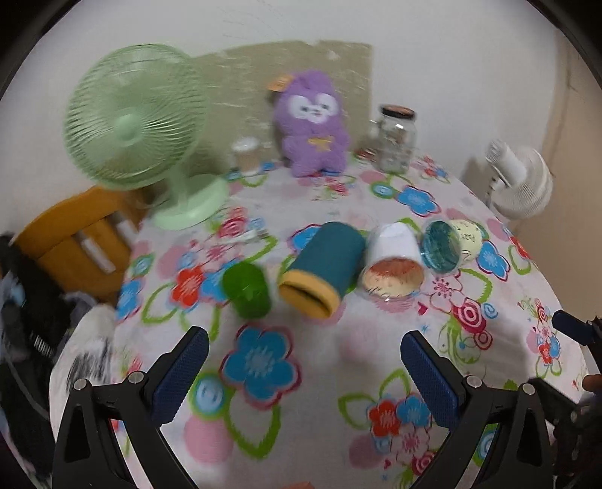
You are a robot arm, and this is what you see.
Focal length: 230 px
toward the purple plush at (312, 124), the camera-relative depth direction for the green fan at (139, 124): farther
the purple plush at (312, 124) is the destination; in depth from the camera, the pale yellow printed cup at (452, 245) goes farther
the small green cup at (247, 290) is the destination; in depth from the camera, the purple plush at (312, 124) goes closer
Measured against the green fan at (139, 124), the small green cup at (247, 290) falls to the right in the image.
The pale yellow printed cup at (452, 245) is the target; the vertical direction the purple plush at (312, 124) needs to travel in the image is down.
